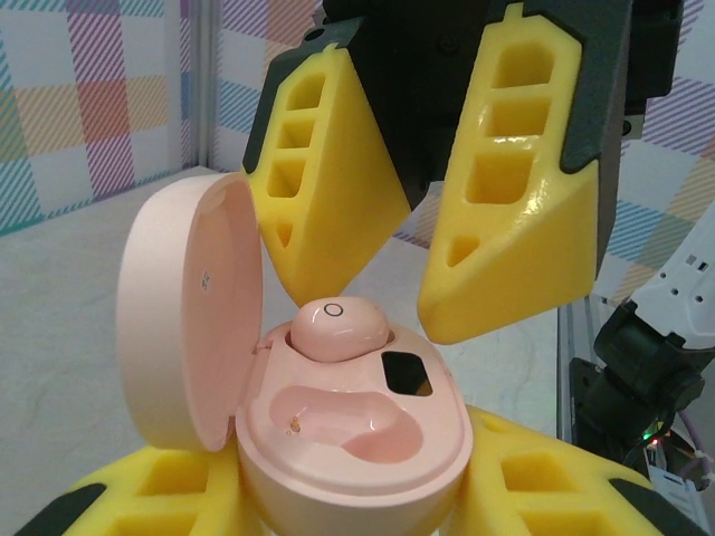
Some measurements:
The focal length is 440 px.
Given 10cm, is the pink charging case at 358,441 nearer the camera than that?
yep
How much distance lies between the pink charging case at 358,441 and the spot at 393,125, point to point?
9.4cm
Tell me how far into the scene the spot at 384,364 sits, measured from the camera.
8.5cm
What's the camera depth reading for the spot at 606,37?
7.6cm
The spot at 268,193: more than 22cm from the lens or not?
nope
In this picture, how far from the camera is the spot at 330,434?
7.1cm
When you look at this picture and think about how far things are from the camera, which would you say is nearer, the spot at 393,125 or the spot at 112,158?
the spot at 393,125
